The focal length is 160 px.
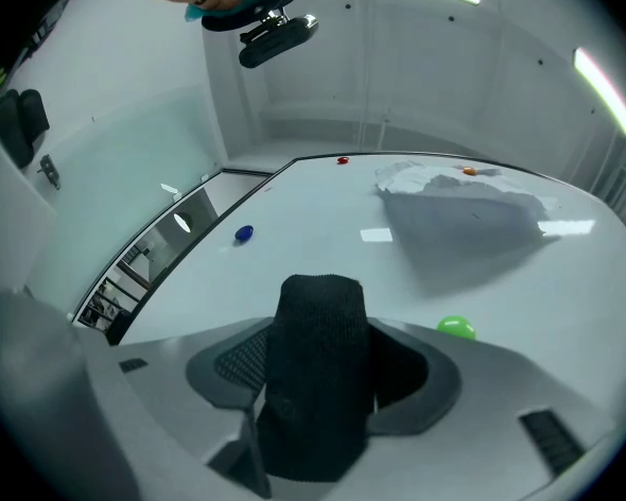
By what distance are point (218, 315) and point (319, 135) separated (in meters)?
1.29

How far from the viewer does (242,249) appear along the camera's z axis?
0.672 feet

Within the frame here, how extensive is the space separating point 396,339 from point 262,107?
1.62 metres

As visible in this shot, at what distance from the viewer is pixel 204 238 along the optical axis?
0.26m

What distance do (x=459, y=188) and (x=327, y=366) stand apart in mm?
168

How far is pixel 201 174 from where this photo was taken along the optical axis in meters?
1.29

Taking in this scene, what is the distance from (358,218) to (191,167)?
1.72 m

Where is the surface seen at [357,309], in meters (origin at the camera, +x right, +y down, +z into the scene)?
(0.028, 0.038, 0.097)

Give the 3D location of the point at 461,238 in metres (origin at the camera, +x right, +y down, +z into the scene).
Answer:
(0.160, -0.011, 0.135)

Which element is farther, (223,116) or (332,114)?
(223,116)

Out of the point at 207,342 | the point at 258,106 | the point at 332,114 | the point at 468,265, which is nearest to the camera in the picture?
the point at 207,342

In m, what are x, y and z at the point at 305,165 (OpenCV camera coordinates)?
(-0.023, -0.236, 0.409)

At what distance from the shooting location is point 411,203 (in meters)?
0.19

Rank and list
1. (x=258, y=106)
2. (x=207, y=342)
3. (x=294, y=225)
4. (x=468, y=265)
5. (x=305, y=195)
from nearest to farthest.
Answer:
(x=207, y=342) → (x=468, y=265) → (x=294, y=225) → (x=305, y=195) → (x=258, y=106)

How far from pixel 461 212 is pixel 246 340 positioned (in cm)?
26.0

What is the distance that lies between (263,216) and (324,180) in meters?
0.14

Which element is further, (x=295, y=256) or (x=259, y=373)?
(x=295, y=256)

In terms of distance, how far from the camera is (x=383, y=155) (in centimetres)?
34.9

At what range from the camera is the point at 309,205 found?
0.24 meters

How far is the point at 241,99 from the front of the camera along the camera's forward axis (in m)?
1.01

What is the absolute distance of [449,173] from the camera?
219 mm

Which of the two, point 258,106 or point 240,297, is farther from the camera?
point 258,106

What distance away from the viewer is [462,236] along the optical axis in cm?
13.7
